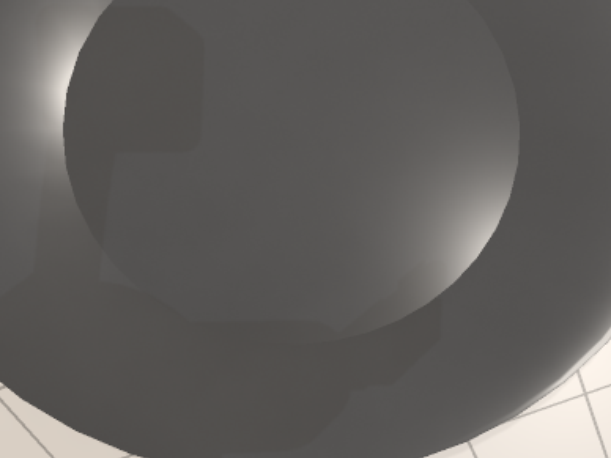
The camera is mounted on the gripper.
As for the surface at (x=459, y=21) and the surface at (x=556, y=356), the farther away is the surface at (x=556, y=356).
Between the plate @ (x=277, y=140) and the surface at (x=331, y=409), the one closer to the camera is the plate @ (x=277, y=140).
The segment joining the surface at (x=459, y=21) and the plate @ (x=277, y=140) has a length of 5.6 centimeters.
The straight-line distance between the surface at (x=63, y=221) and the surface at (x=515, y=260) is 13.0 centimeters.
